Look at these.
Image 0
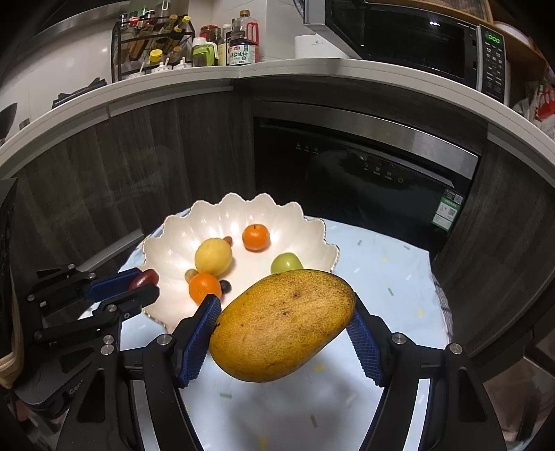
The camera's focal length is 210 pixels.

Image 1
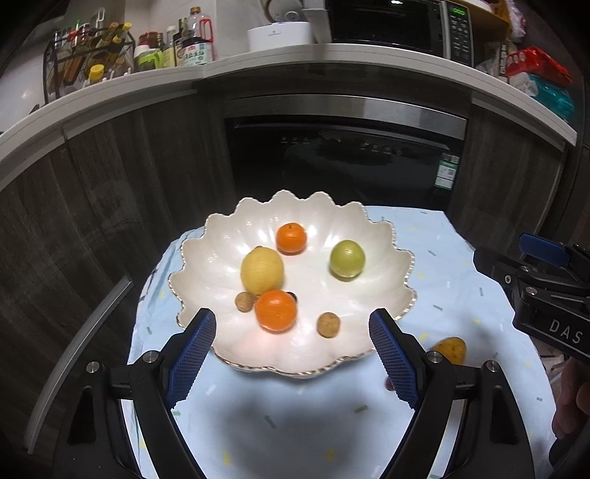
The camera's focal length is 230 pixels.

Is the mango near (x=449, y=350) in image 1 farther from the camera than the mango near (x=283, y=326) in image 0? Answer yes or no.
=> Yes.
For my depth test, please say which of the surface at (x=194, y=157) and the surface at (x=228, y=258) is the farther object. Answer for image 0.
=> surface at (x=194, y=157)
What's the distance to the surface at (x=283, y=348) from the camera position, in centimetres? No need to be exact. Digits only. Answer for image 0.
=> 8
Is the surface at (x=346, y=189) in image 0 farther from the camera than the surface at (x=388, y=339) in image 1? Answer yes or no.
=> Yes.
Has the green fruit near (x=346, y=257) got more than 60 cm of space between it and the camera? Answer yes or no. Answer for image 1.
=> No.
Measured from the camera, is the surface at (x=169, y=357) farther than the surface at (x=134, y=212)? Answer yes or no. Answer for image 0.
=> No.
